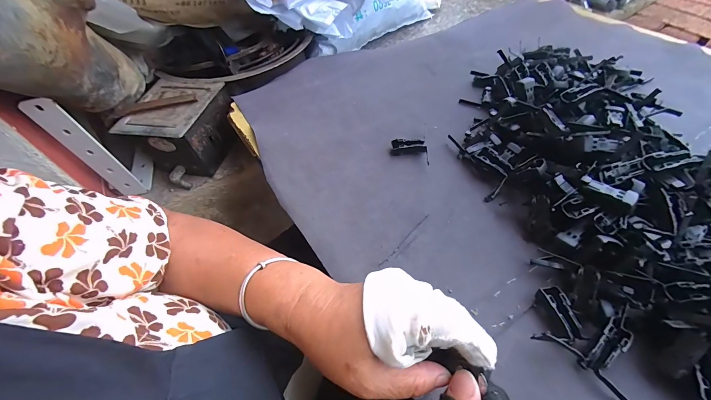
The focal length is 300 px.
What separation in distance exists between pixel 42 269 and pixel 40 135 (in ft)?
1.149

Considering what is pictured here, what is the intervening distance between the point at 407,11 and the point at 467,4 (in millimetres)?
280

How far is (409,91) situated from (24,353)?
521 millimetres

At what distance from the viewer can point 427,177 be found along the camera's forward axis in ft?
1.313

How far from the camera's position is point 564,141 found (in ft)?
1.136

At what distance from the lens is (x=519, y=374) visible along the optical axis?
254 mm

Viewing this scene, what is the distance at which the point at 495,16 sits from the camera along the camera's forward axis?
0.717 meters

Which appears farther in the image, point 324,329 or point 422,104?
point 422,104

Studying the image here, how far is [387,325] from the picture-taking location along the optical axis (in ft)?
0.575

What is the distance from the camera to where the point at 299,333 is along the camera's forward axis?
0.202 m

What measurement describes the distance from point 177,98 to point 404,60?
0.405 metres

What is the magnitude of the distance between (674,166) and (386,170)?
11.64 inches

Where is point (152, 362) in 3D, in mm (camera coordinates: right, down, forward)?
(-110, 88, 163)

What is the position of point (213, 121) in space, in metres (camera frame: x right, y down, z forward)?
(-0.248, -0.137, 0.526)

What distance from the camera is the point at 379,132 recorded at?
454mm

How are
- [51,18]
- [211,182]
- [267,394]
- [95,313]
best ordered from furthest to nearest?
1. [211,182]
2. [51,18]
3. [267,394]
4. [95,313]

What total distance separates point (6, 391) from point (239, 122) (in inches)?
16.31

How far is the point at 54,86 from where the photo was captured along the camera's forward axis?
0.341 meters

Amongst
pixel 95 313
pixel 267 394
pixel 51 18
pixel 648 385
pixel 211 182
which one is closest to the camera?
pixel 95 313

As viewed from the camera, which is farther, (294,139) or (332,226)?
(294,139)

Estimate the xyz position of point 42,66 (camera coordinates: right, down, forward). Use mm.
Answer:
(-318, -135, 306)

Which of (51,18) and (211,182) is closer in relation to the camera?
(51,18)

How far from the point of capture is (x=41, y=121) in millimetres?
383
